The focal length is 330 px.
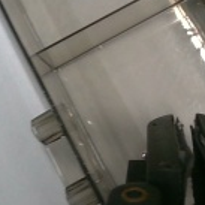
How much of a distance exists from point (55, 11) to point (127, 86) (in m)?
0.042

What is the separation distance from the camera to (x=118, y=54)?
12.9cm

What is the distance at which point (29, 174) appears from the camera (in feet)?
0.413

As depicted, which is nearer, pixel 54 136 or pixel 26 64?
pixel 54 136

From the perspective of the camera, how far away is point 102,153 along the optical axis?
0.402ft

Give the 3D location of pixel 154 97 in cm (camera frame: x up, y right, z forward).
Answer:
(0.2, 2.0, 12.3)

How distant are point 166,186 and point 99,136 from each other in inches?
2.24

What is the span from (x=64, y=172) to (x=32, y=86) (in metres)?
0.036

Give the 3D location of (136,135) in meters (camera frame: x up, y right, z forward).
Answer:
(-0.012, 0.013, 0.122)

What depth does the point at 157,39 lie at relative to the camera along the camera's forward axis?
0.418 feet

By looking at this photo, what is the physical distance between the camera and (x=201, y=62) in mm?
123

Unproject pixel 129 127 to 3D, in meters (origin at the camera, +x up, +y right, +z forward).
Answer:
(-0.010, 0.011, 0.123)

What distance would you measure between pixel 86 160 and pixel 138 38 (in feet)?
0.175

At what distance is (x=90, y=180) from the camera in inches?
4.03

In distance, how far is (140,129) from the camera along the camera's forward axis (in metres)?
0.122

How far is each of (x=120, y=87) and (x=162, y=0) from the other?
0.036 meters

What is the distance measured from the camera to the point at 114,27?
0.125 m

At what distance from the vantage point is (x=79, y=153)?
0.106m
